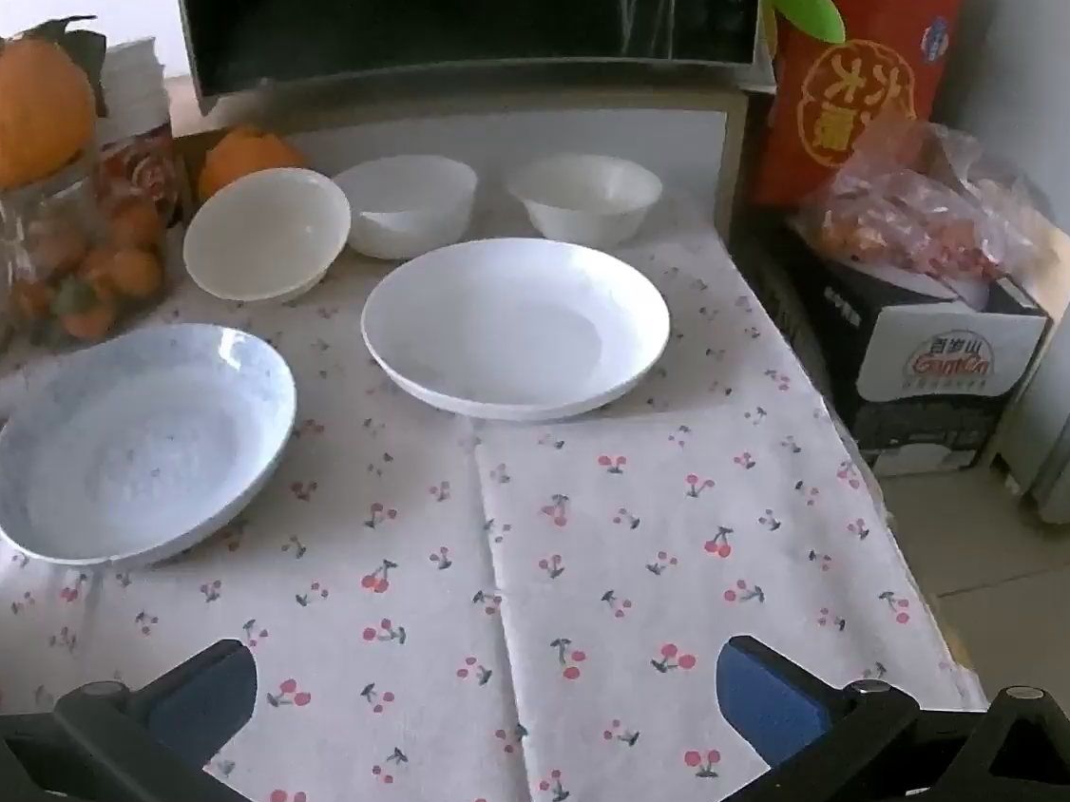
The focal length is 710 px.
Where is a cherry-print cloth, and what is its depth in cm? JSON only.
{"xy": [487, 621], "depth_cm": 28.4}
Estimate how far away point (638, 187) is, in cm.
50.3
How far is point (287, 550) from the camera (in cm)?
31.3
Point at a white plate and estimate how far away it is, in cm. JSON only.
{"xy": [525, 330], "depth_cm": 42.6}
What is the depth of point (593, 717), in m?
0.251
